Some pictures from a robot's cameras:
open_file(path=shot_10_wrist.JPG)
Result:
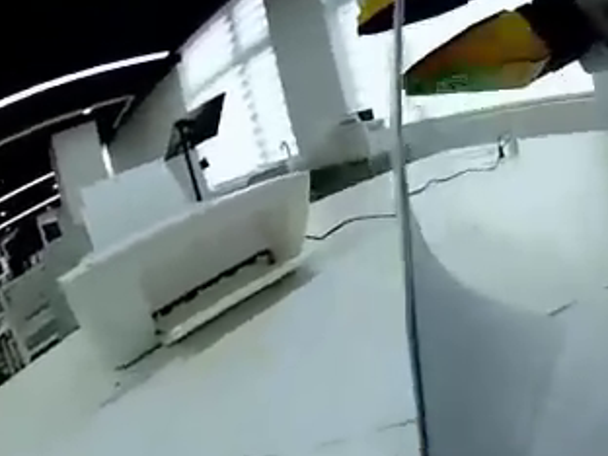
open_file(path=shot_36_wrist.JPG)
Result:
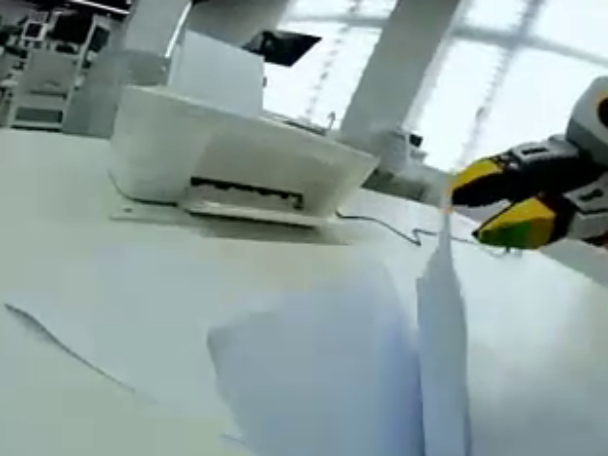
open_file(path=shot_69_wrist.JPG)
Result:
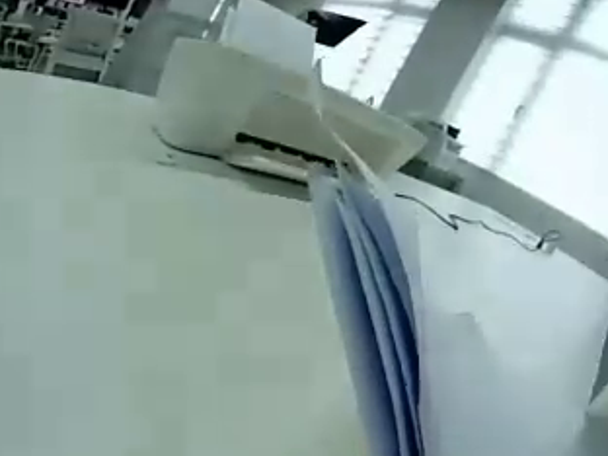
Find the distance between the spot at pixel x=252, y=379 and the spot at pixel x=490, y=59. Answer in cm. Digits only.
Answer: 320.5
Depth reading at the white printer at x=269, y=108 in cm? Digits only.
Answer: 56.4
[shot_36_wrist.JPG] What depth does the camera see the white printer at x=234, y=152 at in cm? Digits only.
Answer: 59.9
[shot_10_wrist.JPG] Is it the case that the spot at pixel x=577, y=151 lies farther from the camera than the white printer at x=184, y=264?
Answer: yes
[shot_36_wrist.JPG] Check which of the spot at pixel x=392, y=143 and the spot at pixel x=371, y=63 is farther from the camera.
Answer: spot at pixel x=371, y=63
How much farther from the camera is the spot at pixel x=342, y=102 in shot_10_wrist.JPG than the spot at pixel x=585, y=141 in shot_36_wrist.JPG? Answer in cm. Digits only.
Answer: 278.3
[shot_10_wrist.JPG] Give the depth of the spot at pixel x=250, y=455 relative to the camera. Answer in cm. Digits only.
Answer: 25.2
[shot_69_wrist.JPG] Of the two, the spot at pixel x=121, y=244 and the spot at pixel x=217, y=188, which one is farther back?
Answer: spot at pixel x=217, y=188
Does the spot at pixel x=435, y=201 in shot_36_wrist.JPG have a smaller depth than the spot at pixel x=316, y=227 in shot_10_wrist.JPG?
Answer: no
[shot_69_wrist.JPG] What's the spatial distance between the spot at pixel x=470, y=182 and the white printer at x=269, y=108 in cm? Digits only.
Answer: 248.2
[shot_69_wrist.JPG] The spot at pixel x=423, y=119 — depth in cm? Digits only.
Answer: 266.6
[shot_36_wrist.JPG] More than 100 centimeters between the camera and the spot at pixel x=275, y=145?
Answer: no
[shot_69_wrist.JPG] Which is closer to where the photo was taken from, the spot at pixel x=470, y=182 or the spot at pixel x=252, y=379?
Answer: spot at pixel x=252, y=379
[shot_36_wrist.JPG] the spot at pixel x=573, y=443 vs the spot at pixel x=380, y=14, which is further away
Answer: spot at pixel x=380, y=14
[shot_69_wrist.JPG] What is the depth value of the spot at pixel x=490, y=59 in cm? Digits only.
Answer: 273.5
